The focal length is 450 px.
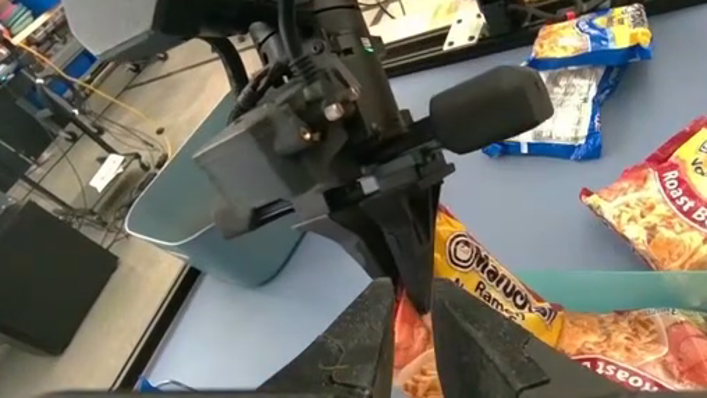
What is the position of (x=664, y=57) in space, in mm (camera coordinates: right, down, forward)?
(314, -142, 444)

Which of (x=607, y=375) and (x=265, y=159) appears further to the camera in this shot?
(x=607, y=375)

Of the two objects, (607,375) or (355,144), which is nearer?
(355,144)

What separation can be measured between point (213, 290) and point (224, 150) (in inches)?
17.07

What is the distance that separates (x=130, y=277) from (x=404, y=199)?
2.607m

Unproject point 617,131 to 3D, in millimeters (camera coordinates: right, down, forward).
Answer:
(249, -63, 415)

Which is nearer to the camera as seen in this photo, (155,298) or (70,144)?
(155,298)

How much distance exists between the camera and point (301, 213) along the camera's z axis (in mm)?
232

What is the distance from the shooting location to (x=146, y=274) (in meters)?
2.397

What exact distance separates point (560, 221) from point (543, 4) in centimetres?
34.0

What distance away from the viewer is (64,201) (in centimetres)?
320.2

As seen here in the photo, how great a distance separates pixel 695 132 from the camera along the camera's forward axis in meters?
0.328

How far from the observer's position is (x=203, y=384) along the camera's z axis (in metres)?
0.477

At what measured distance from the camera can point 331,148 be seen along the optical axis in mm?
185

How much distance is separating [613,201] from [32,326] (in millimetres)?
2648

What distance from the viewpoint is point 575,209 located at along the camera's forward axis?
0.384 metres

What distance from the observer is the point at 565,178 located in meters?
0.410

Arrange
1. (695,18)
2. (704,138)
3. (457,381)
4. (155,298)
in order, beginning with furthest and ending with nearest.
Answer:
(155,298) → (695,18) → (704,138) → (457,381)

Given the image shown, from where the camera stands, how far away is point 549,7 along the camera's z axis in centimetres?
57.7

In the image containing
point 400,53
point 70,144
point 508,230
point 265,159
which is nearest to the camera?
point 265,159

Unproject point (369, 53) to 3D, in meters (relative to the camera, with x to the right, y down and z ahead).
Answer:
(0.008, -0.070, 0.219)

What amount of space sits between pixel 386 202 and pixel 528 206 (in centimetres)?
24.5

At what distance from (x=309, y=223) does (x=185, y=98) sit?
397.5 cm
